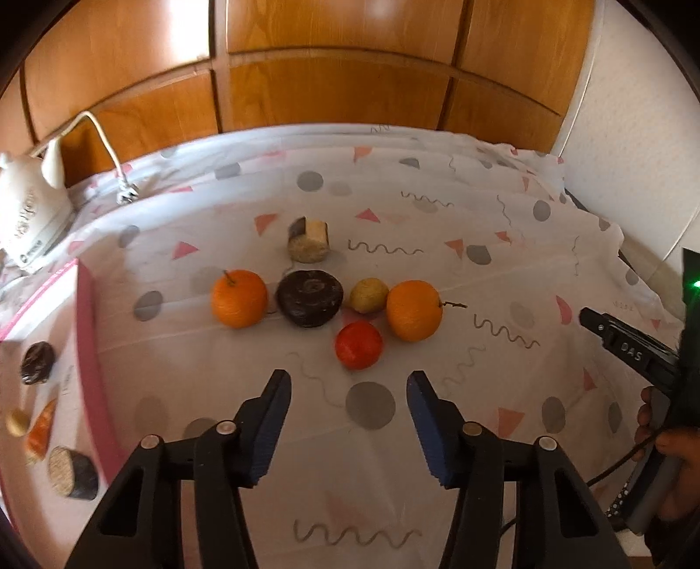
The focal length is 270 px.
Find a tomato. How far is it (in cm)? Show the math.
Location: (359, 345)
Endpoints: (340, 361), (378, 329)
Apparent span = √((378 − 340)² + (361 − 329)²) = 50 px
Real span ≈ 2.9 cm
Distance from the camera = focal length × real span ÷ apparent span = 270 × 2.9 ÷ 50 = 15.7 cm
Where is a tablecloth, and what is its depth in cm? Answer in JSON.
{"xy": [503, 210], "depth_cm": 29.1}
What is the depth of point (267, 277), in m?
0.20
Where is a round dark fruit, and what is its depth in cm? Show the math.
Location: (309, 298)
Endpoints: (275, 299), (343, 299)
Apparent span = 343 − 275 = 68 px
Real span ≈ 4.4 cm
Distance from the camera = focal length × real span ÷ apparent span = 270 × 4.4 ÷ 68 = 17.5 cm
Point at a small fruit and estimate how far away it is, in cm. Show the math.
Location: (369, 296)
Endpoints: (361, 313), (375, 278)
Apparent span = √((375 − 361)² + (313 − 278)²) = 38 px
Real span ≈ 2.6 cm
Distance from the camera = focal length × real span ÷ apparent span = 270 × 2.6 ÷ 38 = 18.5 cm
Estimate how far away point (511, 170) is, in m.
0.35
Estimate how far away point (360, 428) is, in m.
0.14
